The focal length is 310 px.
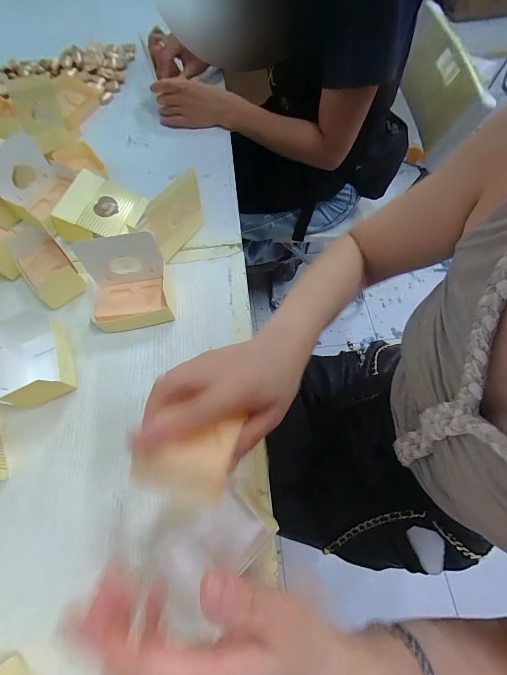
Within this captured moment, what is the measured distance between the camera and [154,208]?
39.8 cm

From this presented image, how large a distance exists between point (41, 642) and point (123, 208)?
507mm

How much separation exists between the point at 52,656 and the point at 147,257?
41.2 centimetres

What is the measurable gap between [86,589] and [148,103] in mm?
837

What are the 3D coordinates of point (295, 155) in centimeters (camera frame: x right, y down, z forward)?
(8.2, -35.7, 60.6)

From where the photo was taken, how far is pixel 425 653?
0.21m

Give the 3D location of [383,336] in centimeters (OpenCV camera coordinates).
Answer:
(51.2, -0.6, 122.0)

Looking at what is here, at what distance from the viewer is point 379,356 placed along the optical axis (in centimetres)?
51.6

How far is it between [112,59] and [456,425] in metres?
1.02

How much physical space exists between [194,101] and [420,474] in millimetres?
723

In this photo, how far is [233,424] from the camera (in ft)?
0.68

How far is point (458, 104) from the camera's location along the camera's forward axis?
69.2cm

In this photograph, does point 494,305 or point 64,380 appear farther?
point 64,380

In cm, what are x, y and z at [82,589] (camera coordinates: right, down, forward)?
(-16.8, 24.7, 30.4)

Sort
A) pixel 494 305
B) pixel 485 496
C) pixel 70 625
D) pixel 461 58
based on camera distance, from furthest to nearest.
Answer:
pixel 461 58 > pixel 70 625 > pixel 485 496 > pixel 494 305

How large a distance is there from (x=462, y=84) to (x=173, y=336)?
0.81 metres

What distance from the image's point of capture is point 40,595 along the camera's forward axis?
30.8cm

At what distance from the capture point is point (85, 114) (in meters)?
0.66

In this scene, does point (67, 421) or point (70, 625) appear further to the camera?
point (67, 421)

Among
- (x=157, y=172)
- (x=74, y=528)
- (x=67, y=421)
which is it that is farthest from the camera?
(x=157, y=172)

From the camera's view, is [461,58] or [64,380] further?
[461,58]

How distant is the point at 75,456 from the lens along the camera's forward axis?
361 millimetres

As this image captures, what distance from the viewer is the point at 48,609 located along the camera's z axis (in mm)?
301
